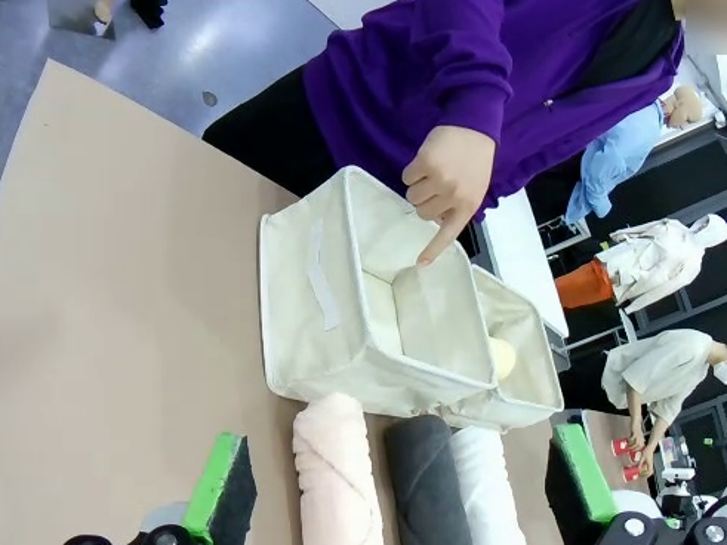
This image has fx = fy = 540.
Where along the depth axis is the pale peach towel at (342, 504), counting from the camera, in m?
~0.455 m
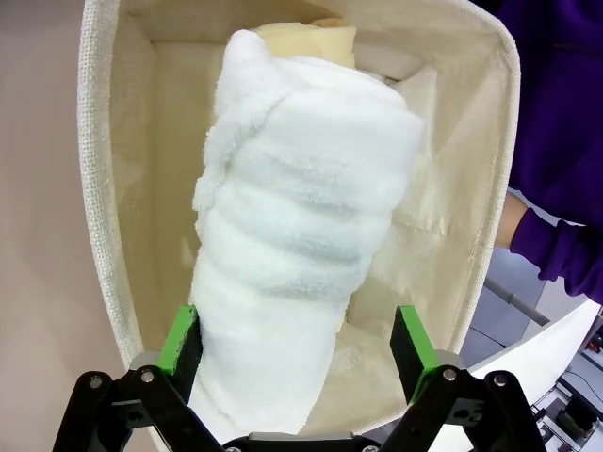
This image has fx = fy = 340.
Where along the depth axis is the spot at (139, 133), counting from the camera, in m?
~0.182 m
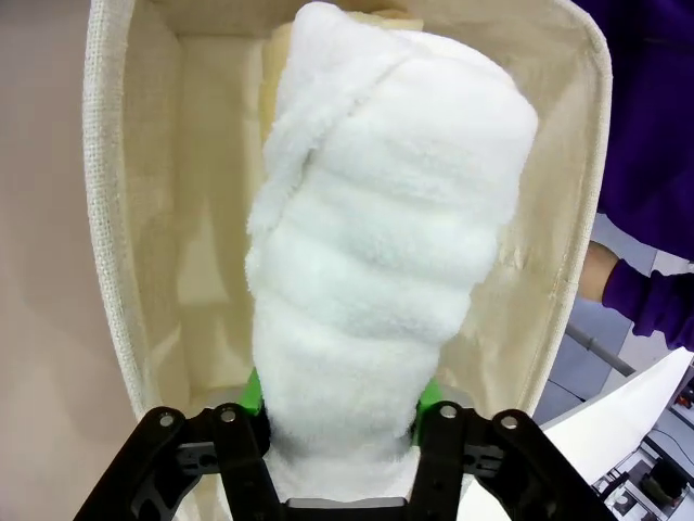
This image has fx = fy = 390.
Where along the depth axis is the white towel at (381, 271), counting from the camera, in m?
~0.097 m
